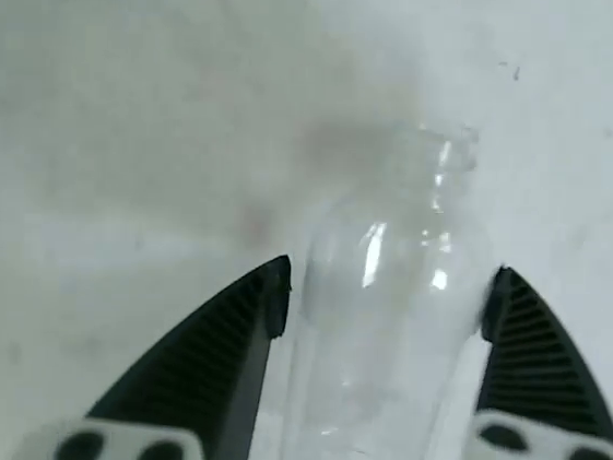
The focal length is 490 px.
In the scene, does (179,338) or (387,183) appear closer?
(179,338)

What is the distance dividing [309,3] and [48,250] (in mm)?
101

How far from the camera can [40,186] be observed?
0.14 m

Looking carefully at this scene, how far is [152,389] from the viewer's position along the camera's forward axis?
0.09 m

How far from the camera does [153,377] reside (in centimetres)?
9.4

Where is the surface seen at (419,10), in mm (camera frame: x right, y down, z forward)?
(30, -58, 128)

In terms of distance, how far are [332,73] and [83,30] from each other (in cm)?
6.4

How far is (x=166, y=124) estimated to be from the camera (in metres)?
0.14

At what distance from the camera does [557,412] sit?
8.4cm

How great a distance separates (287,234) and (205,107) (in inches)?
1.71

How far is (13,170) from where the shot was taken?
0.14 metres

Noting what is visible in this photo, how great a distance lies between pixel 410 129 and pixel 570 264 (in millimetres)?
73

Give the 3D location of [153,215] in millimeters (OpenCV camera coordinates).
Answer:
(-44, -4, 145)

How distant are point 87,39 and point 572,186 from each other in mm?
142

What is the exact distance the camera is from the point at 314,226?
0.485 ft

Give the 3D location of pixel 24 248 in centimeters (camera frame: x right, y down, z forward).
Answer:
(-8.1, 0.5, 14.6)

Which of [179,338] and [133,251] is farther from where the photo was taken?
[133,251]

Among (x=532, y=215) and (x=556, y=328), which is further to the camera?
(x=532, y=215)

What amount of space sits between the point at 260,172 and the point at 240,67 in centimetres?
2.9

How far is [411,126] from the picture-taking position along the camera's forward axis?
13.9cm

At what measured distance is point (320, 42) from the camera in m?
0.13
